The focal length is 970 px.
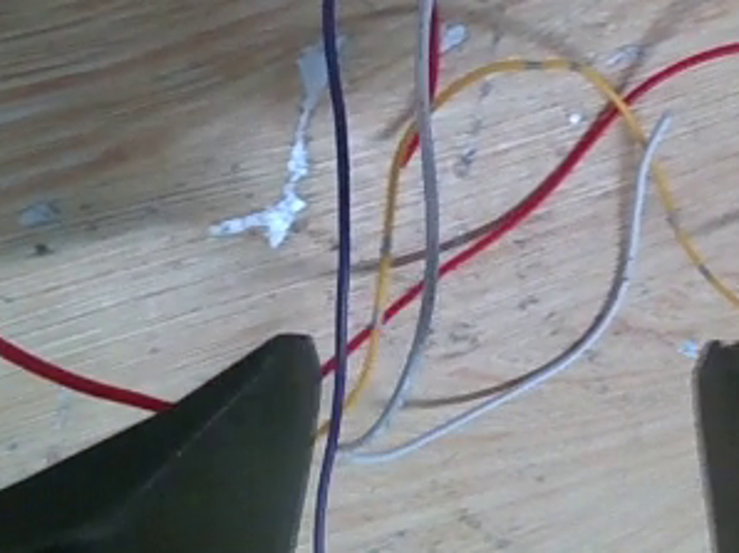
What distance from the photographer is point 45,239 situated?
16.6 cm

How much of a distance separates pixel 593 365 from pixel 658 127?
0.06m

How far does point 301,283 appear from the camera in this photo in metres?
0.19

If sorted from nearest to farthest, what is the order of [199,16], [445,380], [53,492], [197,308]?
[53,492]
[199,16]
[197,308]
[445,380]

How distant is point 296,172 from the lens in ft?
0.58

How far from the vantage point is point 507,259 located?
201 millimetres

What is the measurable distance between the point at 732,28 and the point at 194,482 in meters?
0.15

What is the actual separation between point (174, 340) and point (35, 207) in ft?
0.12

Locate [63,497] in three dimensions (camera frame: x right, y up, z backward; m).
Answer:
(-0.026, -0.019, -0.089)

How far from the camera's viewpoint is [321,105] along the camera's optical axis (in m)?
0.17

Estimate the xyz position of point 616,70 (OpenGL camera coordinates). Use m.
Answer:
(0.049, 0.041, -0.188)

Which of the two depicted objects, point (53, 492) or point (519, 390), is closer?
point (53, 492)

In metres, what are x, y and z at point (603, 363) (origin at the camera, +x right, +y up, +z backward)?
(0.055, -0.020, -0.225)

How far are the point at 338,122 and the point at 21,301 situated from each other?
61 mm

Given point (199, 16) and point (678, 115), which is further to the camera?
point (678, 115)

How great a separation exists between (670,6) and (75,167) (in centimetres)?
11.5

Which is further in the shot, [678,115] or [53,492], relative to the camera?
[678,115]

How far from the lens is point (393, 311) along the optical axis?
0.20 metres

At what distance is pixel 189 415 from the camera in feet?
0.37

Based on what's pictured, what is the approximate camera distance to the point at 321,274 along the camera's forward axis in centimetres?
18.7

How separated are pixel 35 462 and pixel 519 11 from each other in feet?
0.39

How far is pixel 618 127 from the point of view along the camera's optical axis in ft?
0.64

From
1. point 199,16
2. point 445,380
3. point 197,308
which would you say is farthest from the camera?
point 445,380
